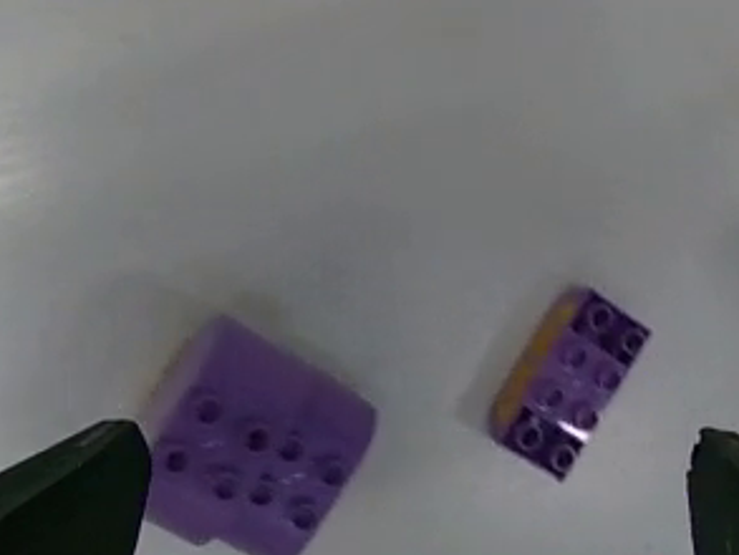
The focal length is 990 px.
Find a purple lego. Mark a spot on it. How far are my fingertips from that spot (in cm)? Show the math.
Where the fingertips would meet: pixel (401, 450), depth ≈ 14.9 cm
Purple lego: pixel (258, 437), depth ≈ 28.1 cm
Ahead = object depth - fingertip depth = 28.1 - 14.9 = 13.2 cm
Right of the fingertips ≈ -4.6 cm
Down from the fingertips ≈ 1.1 cm
Straight-line distance = √(ahead² + right² + down²) = √(13.2² + (-4.6)² + 1.1²) = 14.0 cm
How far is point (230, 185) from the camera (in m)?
0.311
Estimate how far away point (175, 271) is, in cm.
30.9
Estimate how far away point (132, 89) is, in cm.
29.7
